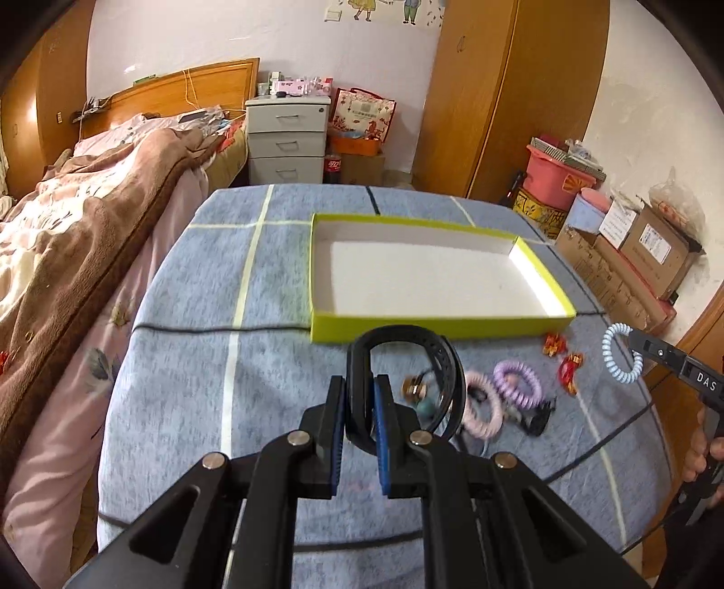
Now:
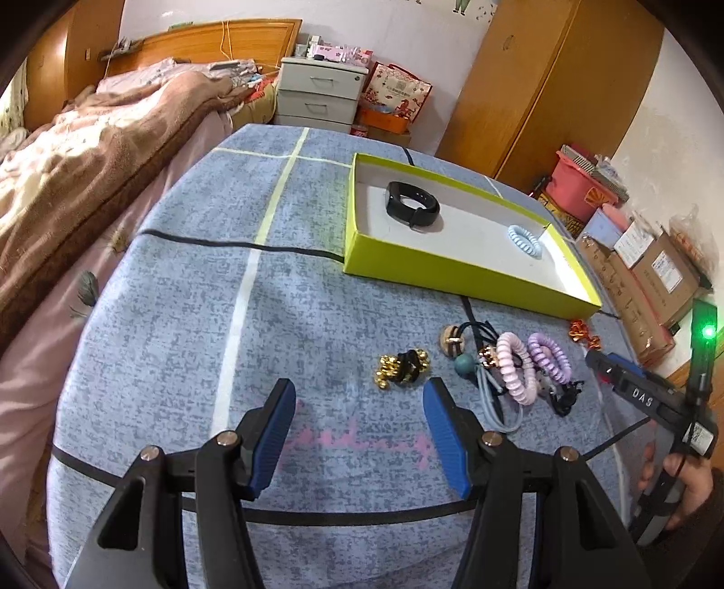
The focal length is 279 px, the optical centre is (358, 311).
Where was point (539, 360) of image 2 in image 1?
[503, 391]
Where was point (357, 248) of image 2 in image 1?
[318, 325]
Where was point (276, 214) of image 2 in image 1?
[249, 292]
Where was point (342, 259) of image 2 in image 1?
[309, 330]
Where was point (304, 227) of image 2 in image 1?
[274, 302]
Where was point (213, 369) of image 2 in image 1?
[215, 442]
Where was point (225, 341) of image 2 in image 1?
[220, 419]
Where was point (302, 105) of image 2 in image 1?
[273, 145]
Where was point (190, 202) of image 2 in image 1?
[174, 291]
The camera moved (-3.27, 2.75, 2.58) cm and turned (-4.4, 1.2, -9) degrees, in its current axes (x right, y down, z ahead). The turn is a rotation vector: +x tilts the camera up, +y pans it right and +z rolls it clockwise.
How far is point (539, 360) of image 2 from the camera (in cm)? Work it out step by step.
In image 1: (503, 391)
Lens distortion: too large to triangulate
Depth ≈ 16.8 cm
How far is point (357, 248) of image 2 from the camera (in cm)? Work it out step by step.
In image 1: (318, 325)
Lens distortion: small
With the camera's turn undone = (318, 325) rotated by (4.4, -1.2, 9) degrees = (312, 297)
Parallax in y = 297 - 248 = 49 px
Pixels from centre = 297 - 311 = -14 px
Depth = (focal length * move down - pixels from centre * move ahead) / parallax = (279 * 2.75 - (-14) * 2.58) / 49 = (767.25 - (-36.12)) / 49 = 803.37 / 49 = 16.4 cm
